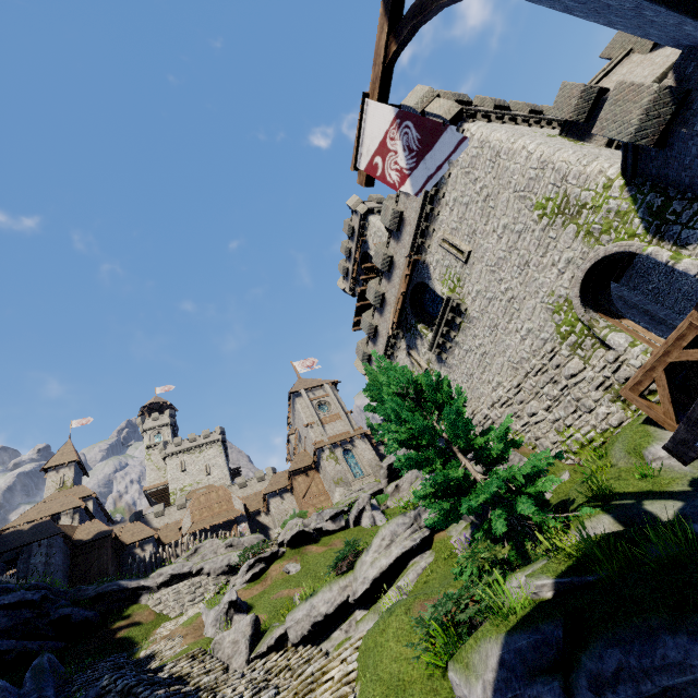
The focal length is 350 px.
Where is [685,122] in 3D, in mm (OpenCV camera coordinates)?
(9023, -6069, 9359)

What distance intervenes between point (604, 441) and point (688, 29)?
12.1 meters

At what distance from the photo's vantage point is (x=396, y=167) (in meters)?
5.68

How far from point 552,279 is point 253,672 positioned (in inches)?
771

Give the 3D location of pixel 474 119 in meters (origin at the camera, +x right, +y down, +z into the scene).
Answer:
(6.25, -11.39, 17.31)

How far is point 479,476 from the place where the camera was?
32.3 feet

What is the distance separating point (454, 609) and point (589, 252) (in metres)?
12.9

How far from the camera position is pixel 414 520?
1440 centimetres

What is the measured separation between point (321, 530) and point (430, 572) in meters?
15.0

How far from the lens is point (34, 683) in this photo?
49.8 ft

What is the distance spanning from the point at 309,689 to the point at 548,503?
923 cm

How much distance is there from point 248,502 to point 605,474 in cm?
4250

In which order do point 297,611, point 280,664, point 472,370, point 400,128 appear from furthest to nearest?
point 472,370
point 297,611
point 280,664
point 400,128

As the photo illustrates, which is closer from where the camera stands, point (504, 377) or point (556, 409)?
point (556, 409)

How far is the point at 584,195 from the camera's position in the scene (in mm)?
13086

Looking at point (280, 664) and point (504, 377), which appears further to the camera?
point (504, 377)

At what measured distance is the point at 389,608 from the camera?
985 cm

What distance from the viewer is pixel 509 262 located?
16484 mm

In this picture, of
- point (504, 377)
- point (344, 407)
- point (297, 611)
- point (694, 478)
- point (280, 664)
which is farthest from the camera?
point (344, 407)

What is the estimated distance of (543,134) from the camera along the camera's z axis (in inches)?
658

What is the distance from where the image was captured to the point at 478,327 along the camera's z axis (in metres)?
19.0

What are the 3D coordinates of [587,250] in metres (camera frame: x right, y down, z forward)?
(9.12, -3.78, 13.35)

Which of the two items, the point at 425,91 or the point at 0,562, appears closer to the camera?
the point at 425,91
